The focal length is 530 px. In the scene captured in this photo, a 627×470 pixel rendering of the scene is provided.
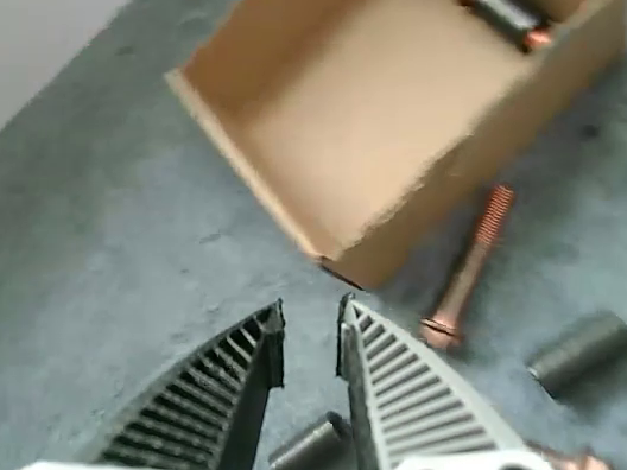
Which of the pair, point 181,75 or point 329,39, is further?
point 329,39

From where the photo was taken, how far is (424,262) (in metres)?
0.23

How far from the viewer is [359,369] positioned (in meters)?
0.10

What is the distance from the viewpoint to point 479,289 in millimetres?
220

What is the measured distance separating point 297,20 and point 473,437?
0.27 meters

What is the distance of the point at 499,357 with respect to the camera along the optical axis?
208mm

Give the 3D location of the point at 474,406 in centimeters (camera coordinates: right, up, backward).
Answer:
(2.7, -2.9, -9.1)

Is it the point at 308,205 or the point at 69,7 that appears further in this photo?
the point at 69,7

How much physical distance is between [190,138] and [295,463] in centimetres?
20.7

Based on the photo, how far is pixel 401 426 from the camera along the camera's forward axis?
9.1 cm

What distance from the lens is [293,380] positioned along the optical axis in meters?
0.25

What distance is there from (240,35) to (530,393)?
22.6 cm

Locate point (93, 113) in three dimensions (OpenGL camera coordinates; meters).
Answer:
(-0.164, 0.090, -0.399)

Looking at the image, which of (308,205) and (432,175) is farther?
(308,205)

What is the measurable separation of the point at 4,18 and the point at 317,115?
0.905 ft

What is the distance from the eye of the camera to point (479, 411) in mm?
91

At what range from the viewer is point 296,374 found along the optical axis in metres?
0.25
